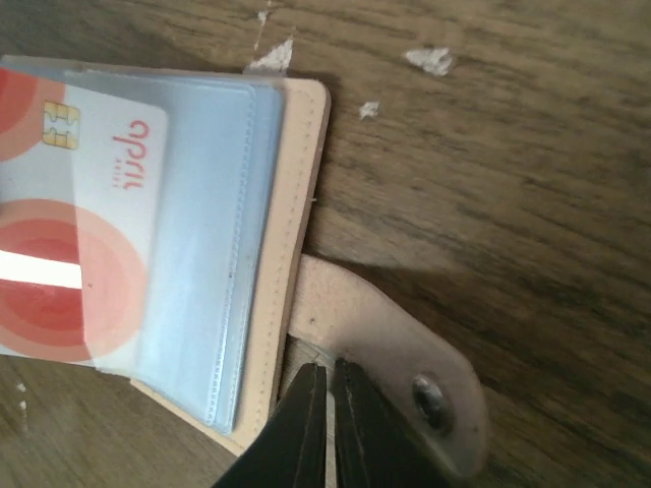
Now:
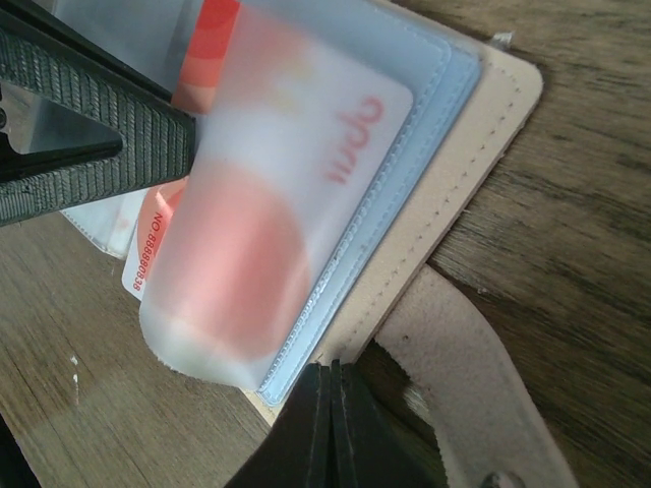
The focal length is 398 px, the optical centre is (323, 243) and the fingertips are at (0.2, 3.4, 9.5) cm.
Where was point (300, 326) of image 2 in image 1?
[223, 348]
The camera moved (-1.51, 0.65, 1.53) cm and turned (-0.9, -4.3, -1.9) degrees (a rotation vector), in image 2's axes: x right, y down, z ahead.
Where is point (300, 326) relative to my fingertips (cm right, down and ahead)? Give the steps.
Match in image 1: (223, 348)
Lens distortion: small
Without the rotation = (223, 348) rotated by (0.9, 4.3, 1.9) degrees = (251, 337)
Shift in x = 251 − 300 = -49 px
Pixels from centre = 251 − 323 = -72 px
Depth = (focal length × move right − pixels from centre × move ahead) / shift = (398 × (-1.51) − (-72) × 1.53) / (-49) = (-600.98 − (-110.16)) / (-49) = -490.82 / (-49) = 10.0 cm
Right of the camera = (x − centre x) × depth / focal length = (300 − 323) × 10.0 / 398 = -0.6 cm
Down from the camera = (y − centre y) × depth / focal length = (326 − 243) × 10.0 / 398 = 2.1 cm
Offset = (right, down, depth) − fingertips = (-0.6, 2.1, 10.0) − (0.2, 3.4, 9.5) = (-0.8, -1.3, 0.5) cm
Between the fingers? maybe
